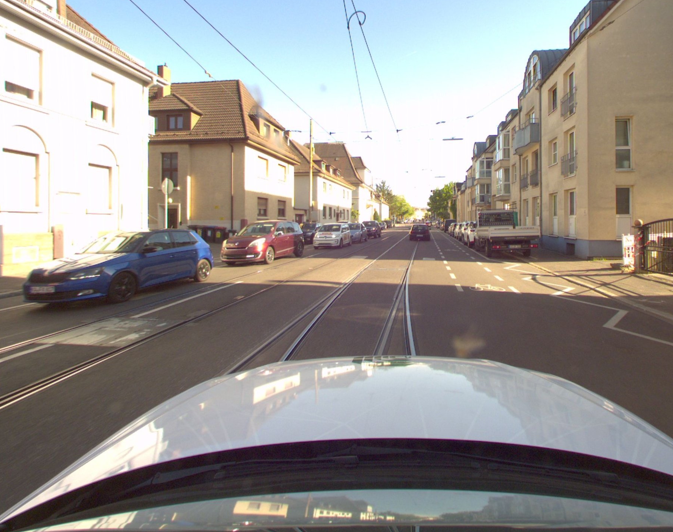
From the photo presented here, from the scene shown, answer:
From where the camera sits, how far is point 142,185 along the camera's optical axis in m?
15.8

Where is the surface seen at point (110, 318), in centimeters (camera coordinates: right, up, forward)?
(-348, -76, 624)

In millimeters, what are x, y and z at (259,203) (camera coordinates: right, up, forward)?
(-5486, 4598, 26813)

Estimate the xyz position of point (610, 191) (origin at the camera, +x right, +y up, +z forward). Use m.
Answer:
(10.86, 2.86, 12.92)

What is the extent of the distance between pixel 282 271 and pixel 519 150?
17843 millimetres

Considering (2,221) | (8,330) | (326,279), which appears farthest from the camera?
(2,221)

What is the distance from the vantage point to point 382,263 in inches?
525

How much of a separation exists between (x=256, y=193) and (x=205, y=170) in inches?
141

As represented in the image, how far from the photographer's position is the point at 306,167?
40545mm

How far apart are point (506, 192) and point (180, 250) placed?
25473mm

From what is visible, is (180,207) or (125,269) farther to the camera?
(180,207)

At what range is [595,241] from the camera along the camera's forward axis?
43.6ft

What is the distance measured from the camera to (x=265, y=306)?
6785mm

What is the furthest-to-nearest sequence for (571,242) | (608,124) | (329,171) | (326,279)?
(329,171)
(571,242)
(608,124)
(326,279)

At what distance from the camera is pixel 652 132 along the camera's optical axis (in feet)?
40.1

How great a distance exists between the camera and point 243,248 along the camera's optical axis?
13332 millimetres

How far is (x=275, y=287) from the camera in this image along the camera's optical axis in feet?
28.6

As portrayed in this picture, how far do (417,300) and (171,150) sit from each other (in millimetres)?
23472

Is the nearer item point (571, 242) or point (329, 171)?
point (571, 242)

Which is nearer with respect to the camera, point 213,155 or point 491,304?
point 491,304

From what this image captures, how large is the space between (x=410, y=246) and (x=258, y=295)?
1561 centimetres

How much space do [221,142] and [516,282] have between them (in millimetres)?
21057

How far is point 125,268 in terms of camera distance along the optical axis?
766cm
